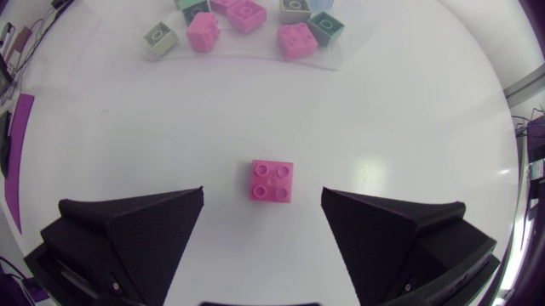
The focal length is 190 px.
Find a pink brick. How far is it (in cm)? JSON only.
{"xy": [271, 172], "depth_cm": 14.4}
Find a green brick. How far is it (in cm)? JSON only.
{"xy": [326, 26], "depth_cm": 17.0}
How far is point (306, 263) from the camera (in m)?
0.15
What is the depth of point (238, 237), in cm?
15.1
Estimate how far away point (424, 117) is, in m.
0.18
